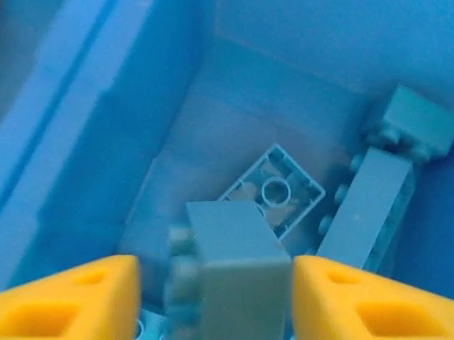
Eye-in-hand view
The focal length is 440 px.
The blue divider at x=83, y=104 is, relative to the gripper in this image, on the left.
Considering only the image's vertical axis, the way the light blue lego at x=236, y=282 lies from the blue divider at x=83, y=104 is down.
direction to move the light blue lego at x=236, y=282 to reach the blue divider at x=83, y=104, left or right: left
